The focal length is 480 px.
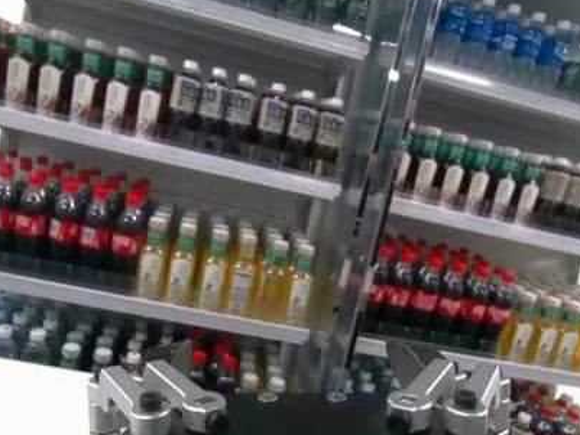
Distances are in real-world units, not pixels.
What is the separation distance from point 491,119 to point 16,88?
4.326ft

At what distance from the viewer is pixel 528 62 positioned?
4.250 ft

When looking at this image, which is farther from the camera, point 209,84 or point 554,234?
point 554,234

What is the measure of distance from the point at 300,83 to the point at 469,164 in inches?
20.40

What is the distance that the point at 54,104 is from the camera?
1.04 m

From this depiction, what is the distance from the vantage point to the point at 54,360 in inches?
44.28

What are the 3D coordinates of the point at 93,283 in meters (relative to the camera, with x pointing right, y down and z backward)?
(-0.455, 0.153, -1.069)

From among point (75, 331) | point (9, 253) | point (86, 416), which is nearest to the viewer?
point (86, 416)

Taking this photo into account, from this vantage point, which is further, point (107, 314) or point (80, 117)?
point (107, 314)

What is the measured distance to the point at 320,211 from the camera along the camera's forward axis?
4.707 feet

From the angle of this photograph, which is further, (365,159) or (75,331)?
(75,331)

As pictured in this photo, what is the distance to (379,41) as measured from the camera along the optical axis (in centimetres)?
110.7

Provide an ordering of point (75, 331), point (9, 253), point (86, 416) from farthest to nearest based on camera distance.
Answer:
point (75, 331), point (9, 253), point (86, 416)

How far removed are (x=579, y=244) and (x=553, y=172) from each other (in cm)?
20.2

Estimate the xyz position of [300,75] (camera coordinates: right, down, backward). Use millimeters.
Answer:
(26, -402, -1367)

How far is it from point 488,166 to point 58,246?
42.54 inches

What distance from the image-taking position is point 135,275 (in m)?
1.10

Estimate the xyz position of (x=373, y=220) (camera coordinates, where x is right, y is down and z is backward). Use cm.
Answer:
(18.1, 0.7, -105.2)

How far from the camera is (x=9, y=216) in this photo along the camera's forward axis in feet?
3.34

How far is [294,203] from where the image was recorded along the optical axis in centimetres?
145.1

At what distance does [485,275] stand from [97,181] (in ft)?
3.47

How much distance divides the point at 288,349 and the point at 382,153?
0.66m

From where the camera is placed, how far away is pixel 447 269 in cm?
126.7
